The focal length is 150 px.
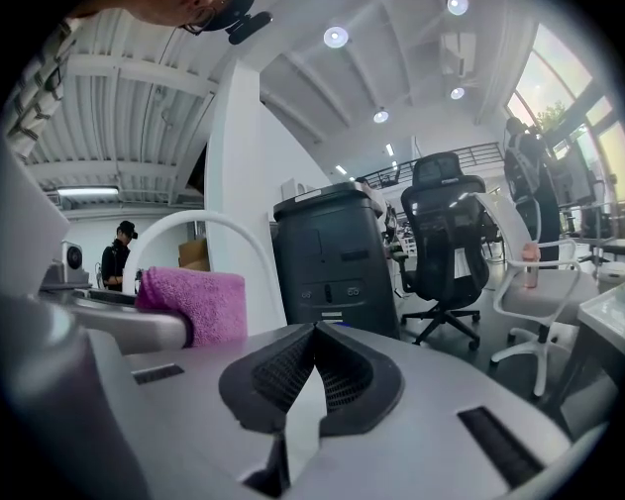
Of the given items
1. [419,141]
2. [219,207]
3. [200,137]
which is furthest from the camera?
[419,141]

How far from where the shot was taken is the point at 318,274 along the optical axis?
691 mm

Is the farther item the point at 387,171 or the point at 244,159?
the point at 387,171

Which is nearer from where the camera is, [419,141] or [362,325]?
[362,325]

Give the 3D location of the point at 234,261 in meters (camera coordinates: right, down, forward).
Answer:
(-0.315, 0.048, 0.563)

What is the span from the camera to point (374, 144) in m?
4.45

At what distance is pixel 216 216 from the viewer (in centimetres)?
18.3

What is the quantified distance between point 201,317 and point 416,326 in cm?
136.0

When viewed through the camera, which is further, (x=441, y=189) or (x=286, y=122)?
(x=286, y=122)

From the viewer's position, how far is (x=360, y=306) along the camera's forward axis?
0.63 metres

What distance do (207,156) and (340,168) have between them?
550.7 centimetres

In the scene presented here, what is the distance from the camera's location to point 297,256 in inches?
28.93

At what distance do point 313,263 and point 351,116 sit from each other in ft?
19.84

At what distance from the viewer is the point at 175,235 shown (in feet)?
8.75

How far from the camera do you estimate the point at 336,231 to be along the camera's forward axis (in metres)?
0.66

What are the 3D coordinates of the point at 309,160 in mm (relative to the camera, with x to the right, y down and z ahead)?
(-65, -1830, 2803)

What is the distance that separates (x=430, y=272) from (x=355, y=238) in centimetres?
50.5

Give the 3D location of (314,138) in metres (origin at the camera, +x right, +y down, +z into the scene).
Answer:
(0.064, -4.249, 4.899)

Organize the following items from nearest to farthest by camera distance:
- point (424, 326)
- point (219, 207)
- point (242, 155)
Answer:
point (219, 207) → point (242, 155) → point (424, 326)

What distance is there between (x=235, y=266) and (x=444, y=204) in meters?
1.01

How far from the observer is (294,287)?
2.455 feet

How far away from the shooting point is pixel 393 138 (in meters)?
4.08

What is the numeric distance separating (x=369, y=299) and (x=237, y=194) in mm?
753
